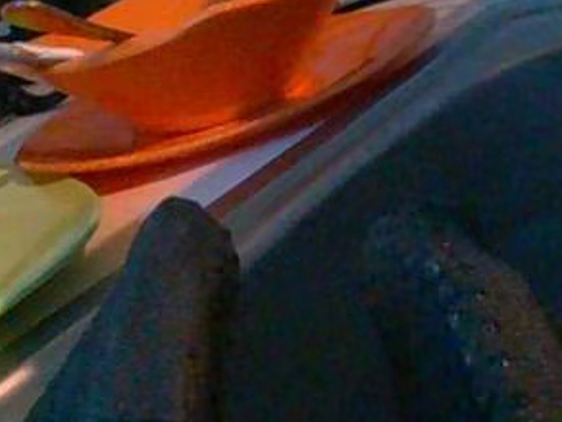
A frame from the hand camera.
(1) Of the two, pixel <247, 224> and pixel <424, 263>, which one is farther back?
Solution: Pixel <247, 224> is the farther one.
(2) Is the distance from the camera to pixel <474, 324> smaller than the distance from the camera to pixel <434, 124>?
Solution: yes
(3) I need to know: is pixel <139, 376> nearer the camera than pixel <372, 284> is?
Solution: yes
